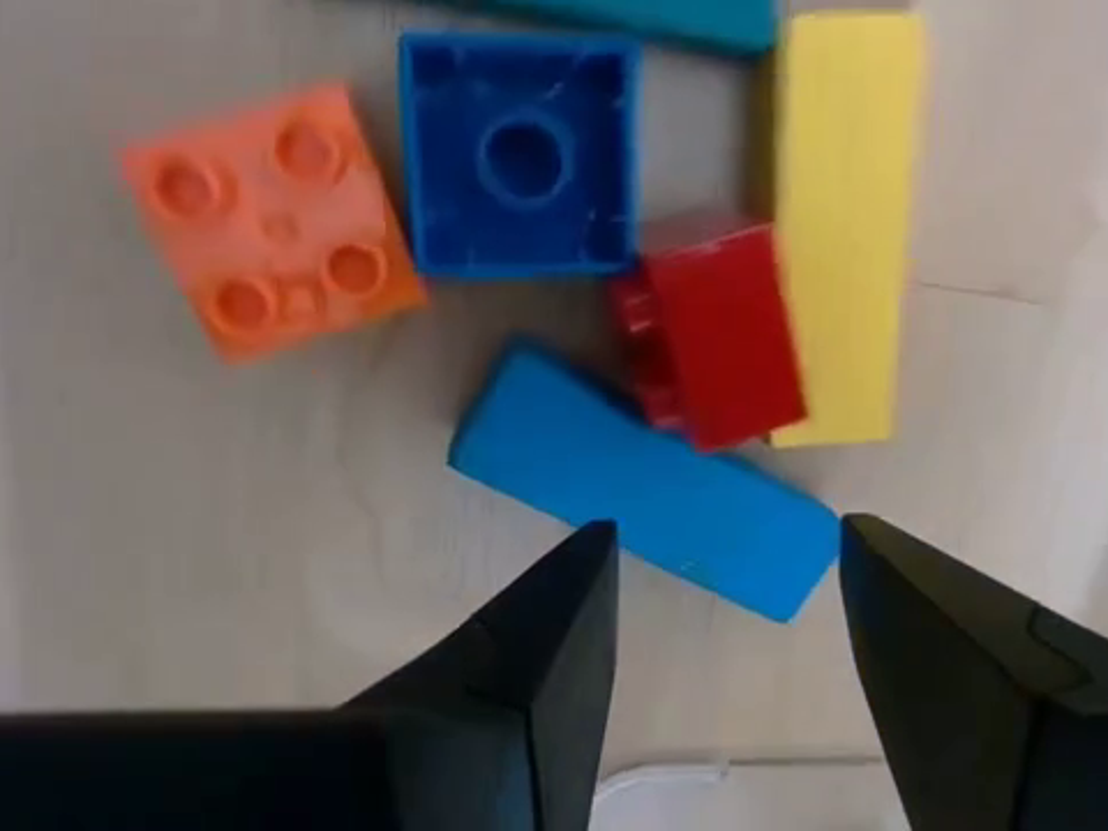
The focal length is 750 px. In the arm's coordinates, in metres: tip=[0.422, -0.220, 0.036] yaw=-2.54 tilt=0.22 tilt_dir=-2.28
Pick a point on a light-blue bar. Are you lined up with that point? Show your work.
Light-blue bar: at (645, 481)
Going straight down, the gripper lands at: (679, 484)
Error right in the image ~ -0.007 m
Error up in the image ~ 0.001 m
Image right, in the arm's axes = (cos(yaw), sin(yaw)) = (cos(-2.54), sin(-2.54)) = (-0.824, -0.566)
Image up, in the arm's axes = (-sin(yaw), cos(yaw)) = (0.566, -0.824)
Move = error right * image right + error up * image up = -0.007 * (-0.824, -0.566) + 0.001 * (0.566, -0.824) = (0.006, 0.003) m
Target = tip + move = (0.422, -0.220) + (0.006, 0.003) = (0.428, -0.217) m
Distance to move = sqrt(0.006**2 + 0.003**2) = 0.007 m
Lined up (within 0.02 m)? 0.007 < 0.02, so yes
